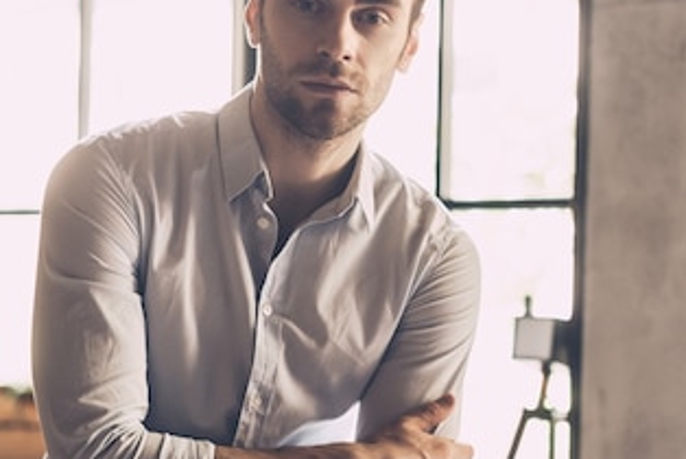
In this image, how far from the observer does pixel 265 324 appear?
189 centimetres

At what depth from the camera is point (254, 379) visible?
186 cm

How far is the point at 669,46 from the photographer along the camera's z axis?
3447 millimetres

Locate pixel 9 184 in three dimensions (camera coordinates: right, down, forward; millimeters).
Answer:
(-1189, -159, 5017)

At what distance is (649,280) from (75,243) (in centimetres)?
195

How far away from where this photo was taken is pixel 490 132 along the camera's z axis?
4087mm

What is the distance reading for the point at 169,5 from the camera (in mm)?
4740

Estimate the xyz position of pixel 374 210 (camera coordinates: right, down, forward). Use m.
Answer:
(0.05, -0.03, 2.00)

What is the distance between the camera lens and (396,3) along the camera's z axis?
196 cm

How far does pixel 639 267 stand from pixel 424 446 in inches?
63.8

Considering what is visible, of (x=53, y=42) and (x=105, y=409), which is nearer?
(x=105, y=409)

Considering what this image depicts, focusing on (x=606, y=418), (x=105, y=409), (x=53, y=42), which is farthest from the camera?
(x=53, y=42)

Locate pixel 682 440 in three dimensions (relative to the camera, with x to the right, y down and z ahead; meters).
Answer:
(0.81, 0.51, 3.35)

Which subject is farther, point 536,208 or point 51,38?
point 51,38

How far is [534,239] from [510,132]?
1.08ft

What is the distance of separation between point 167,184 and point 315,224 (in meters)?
0.21

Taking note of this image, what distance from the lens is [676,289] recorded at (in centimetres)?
338

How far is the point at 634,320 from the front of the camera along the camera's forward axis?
3.43 meters

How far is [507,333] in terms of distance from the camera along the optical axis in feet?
13.2

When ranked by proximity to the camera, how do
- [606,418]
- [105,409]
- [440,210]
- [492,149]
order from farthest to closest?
[492,149] → [606,418] → [440,210] → [105,409]

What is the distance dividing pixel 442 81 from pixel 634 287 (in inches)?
38.8

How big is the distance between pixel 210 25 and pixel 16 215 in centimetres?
99

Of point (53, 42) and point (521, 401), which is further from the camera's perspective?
point (53, 42)
